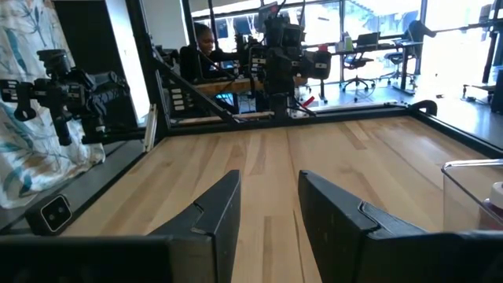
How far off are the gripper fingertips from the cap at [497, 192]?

23.1 centimeters from the fingertips.

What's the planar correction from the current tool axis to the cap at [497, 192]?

You'd move 20.2 centimeters to the right and 6.2 centimeters down.

